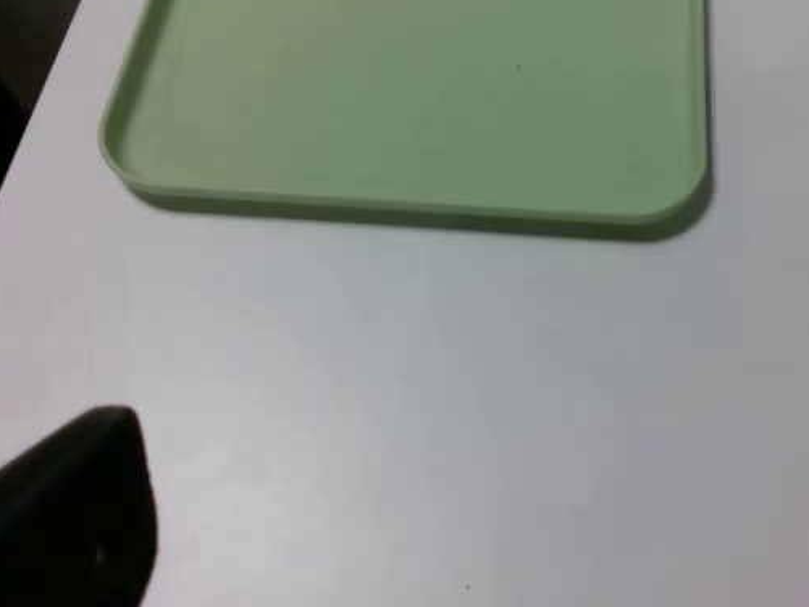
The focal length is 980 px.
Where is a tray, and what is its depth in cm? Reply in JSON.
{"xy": [401, 26], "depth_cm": 48.3}
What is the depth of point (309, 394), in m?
0.383
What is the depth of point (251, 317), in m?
0.401
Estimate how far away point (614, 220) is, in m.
0.412
